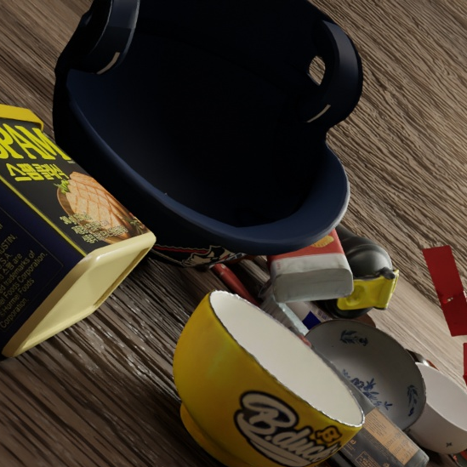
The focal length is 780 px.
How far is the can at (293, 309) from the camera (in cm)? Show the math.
Opposite edges: (266, 281), (332, 319)
Actual size ~ 8.3 cm
Size in the image = sqrt((332 - 266)**2 + (319 - 281)**2) = 76 px
Distance from the camera = focal length * actual size / size in the image = 780 * 8.3 / 76 = 85.2 cm
